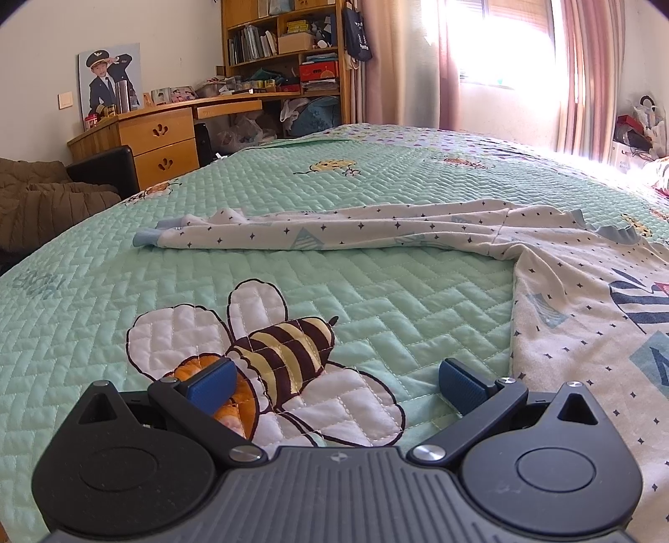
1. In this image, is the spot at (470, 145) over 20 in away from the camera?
Yep
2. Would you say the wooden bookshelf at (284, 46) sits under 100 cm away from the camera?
Nope
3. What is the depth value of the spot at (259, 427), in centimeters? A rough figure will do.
About 12 cm.
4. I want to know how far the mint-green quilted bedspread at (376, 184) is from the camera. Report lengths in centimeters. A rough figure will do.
Approximately 43 cm.
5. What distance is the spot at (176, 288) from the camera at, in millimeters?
The spot at (176, 288) sits about 212 mm away.
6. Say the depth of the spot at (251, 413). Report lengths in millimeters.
Looks like 124 mm.
